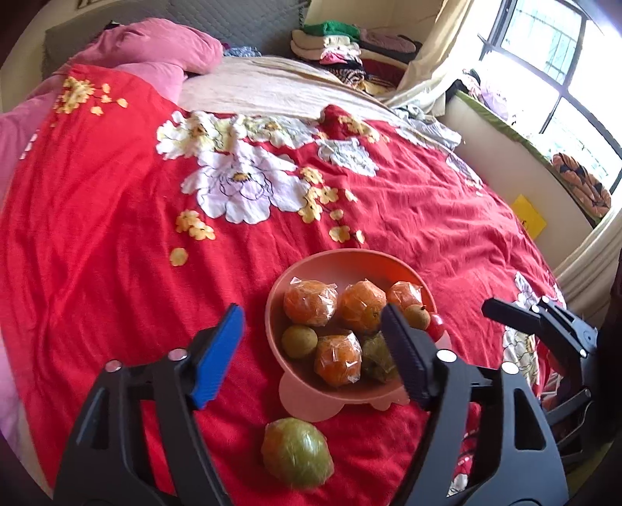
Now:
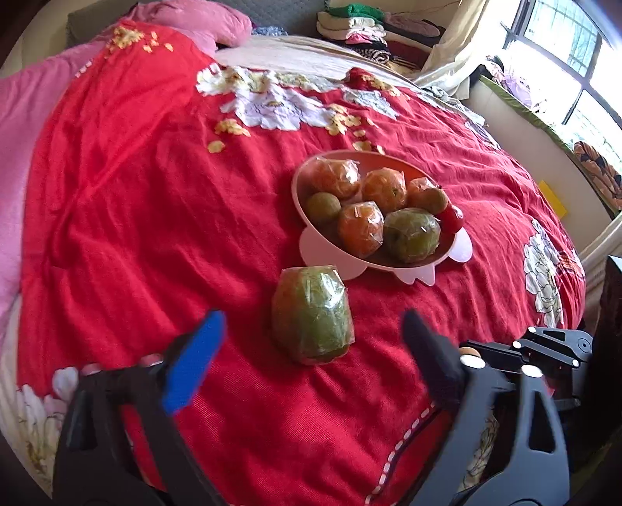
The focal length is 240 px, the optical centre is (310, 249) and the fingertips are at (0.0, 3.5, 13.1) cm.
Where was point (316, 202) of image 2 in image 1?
[292, 342]
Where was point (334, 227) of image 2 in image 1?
[311, 364]
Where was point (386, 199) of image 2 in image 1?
[365, 324]
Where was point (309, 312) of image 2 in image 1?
[295, 470]
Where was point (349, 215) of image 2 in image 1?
[326, 358]
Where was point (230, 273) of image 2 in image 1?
[219, 421]
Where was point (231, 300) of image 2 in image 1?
[225, 445]
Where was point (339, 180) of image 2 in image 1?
[316, 316]
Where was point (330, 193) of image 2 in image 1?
[305, 326]
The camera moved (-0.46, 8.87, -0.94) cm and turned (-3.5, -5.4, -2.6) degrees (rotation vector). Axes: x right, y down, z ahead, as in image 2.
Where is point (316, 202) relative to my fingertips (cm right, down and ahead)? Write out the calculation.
In image 1: (292, 342)
Lens distortion: small
Corrected for the turn = (292, 342) rotated by (3.5, 5.4, 2.6) degrees = (311, 325)
Parallax in y = 325 - 202 = 123 px
Pixels from centre = 325 - 249 = 76 px
Depth = (focal length * move down - pixels from centre * move ahead) / parallax = (240 * 8.87 - 76 * (-0.94)) / 123 = (2128.8 - (-71.44)) / 123 = 2200.24 / 123 = 17.9 cm
Right of the camera = (x - centre x) * depth / focal length = (316 - 310) * 17.9 / 240 = 0.4 cm
Down from the camera = (y - centre y) * depth / focal length = (202 - 249) * 17.9 / 240 = -3.5 cm
From the fingertips = (right, down, depth) - fingertips = (0.4, -3.5, 17.9) - (0.0, 3.5, 13.1) = (0.4, -7.0, 4.8) cm
Between the fingers? no
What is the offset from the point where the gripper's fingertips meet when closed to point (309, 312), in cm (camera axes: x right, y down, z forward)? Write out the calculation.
In image 1: (295, 470)
Lens distortion: too large to triangulate
Estimated depth ~ 11.0 cm
Right of the camera = (x - centre x) * depth / focal length = (309 - 310) * 11.0 / 240 = 0.0 cm
Down from the camera = (y - centre y) * depth / focal length = (312 - 249) * 11.0 / 240 = 2.9 cm
From the fingertips = (right, down, depth) - fingertips = (0.0, 2.9, 11.0) - (0.0, 3.5, 13.1) = (0.0, -0.6, -2.1) cm
Between the fingers? maybe
